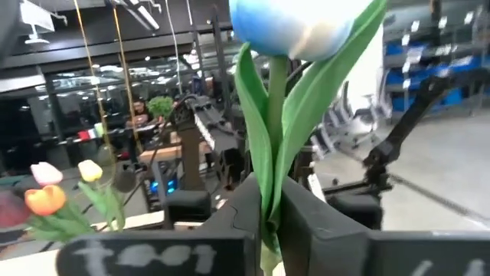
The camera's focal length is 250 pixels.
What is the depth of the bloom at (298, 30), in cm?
7.8
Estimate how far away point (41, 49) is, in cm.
398.6
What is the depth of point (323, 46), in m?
0.08
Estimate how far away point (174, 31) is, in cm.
428.4
